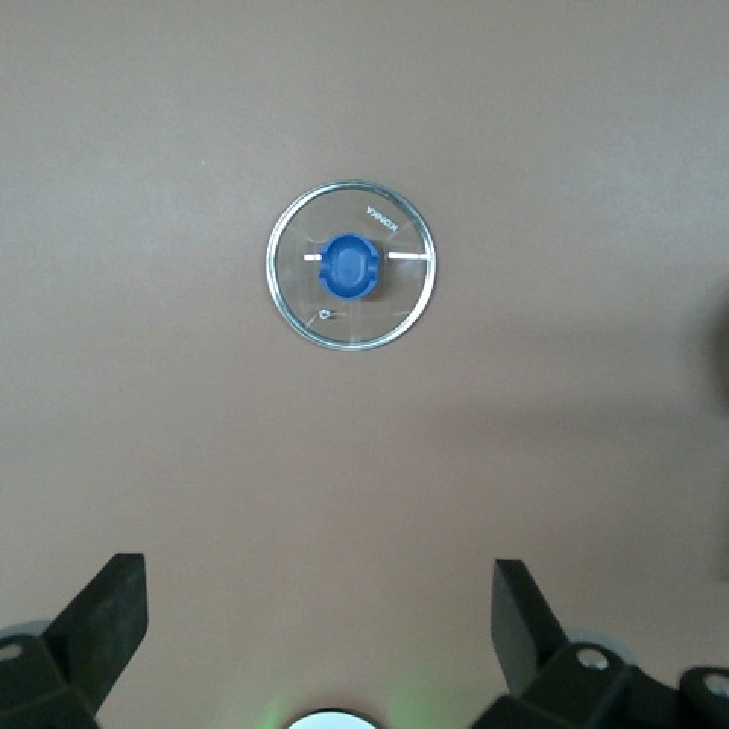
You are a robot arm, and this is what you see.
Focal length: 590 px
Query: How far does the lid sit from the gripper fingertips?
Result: 413 mm
